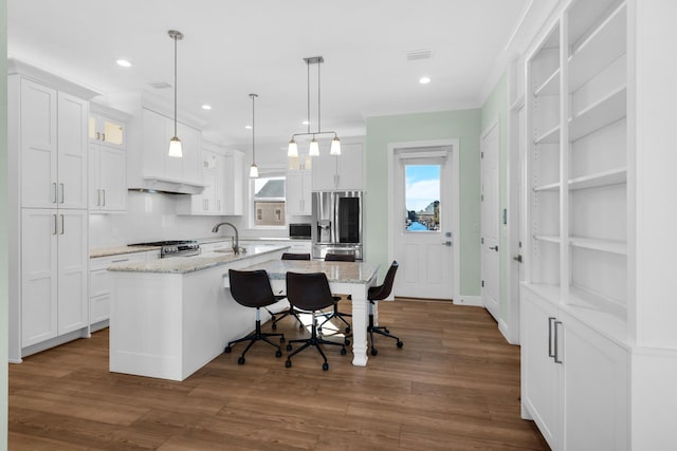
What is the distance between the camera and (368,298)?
3.32 m

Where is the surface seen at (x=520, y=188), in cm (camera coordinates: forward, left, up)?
(351, -181, 37)

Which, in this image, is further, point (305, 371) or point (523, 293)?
point (305, 371)

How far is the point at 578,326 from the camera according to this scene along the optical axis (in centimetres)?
150

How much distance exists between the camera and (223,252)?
12.8ft

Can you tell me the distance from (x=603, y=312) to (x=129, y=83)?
16.1 ft

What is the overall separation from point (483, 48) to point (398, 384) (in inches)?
122

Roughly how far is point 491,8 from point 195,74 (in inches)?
118

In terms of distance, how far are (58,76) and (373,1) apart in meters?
2.97

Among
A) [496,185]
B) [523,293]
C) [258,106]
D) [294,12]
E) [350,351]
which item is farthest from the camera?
[258,106]

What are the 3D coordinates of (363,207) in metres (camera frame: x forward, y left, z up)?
(5.55, -0.39, 0.28)

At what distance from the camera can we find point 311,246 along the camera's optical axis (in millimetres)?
5938

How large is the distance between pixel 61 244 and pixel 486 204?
189 inches

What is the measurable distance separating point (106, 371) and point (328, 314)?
90.5 inches

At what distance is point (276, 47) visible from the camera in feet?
10.7

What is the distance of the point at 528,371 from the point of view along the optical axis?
2082 millimetres

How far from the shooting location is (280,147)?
6.96 meters

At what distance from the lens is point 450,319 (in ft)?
14.2

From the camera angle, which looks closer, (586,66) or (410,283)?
(586,66)

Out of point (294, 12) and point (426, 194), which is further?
point (426, 194)

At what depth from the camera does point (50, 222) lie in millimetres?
3303

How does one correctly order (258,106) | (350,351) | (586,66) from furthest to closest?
(258,106) > (350,351) > (586,66)

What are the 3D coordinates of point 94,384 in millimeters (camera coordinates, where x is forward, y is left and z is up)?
(2650, 1830, -1199)
